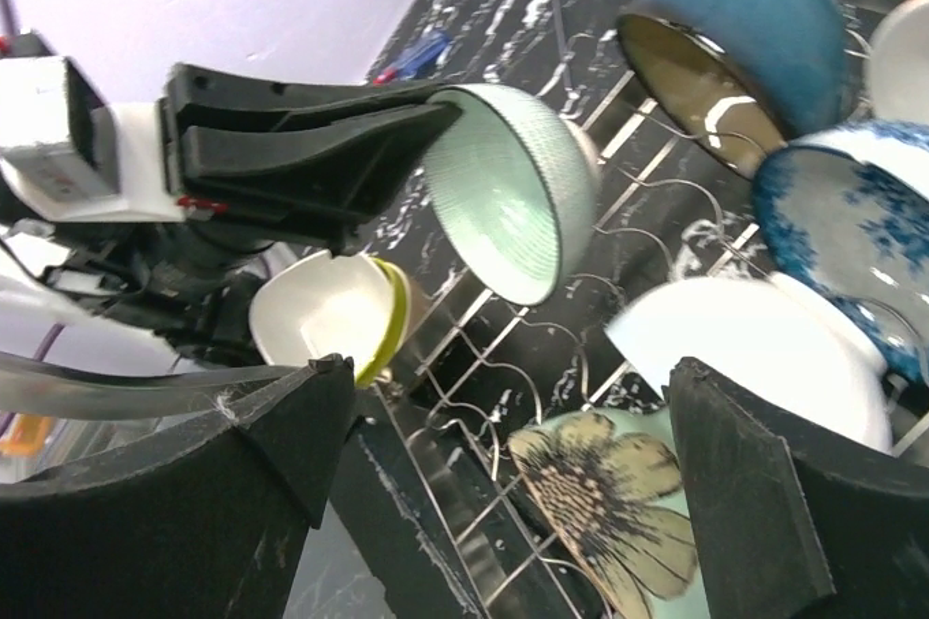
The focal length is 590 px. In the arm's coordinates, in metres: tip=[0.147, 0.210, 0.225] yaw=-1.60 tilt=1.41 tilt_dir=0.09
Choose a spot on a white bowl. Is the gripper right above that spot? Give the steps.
White bowl: pixel (760, 328)
Going straight down, the gripper lands at: (772, 490)
Offset right in the picture ≈ 0.042 m (measured in the arm's xy plane; from this camera angle, the point appears left of the landing spot)
Offset up in the picture ≈ 0.030 m
Picture right, in the arm's axes = (cos(yaw), sin(yaw)) = (cos(-1.60), sin(-1.60)) = (-0.029, -1.000)
Picture up, in the arm's axes = (-sin(yaw), cos(yaw)) = (1.000, -0.029)
Move = offset right × picture right + offset up × picture up = 0.042 × (-0.029, -1.000) + 0.030 × (1.000, -0.029) = (0.029, -0.043) m
New position = tip + move = (0.147, 0.210) + (0.029, -0.043) = (0.176, 0.167) m
Length of the move = √(0.029² + (-0.043)²) = 0.052 m
Lined up (within 0.02 m)? 0.052 ≥ 0.02, so no
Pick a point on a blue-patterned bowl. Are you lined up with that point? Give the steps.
Blue-patterned bowl: pixel (900, 222)
Going straight down, the gripper lands at: (772, 490)
Offset right in the picture ≈ 0.093 m
Offset up in the picture ≈ 0.094 m
Picture right, in the arm's axes = (cos(yaw), sin(yaw)) = (cos(-1.60), sin(-1.60)) = (-0.029, -1.000)
Picture up, in the arm's axes = (-sin(yaw), cos(yaw)) = (1.000, -0.029)
Move = offset right × picture right + offset up × picture up = 0.093 × (-0.029, -1.000) + 0.094 × (1.000, -0.029) = (0.091, -0.096) m
New position = tip + move = (0.147, 0.210) + (0.091, -0.096) = (0.238, 0.114) m
Length of the move = √(0.091² + (-0.096)²) = 0.132 m
Lined up (within 0.02 m)? 0.132 ≥ 0.02, so no
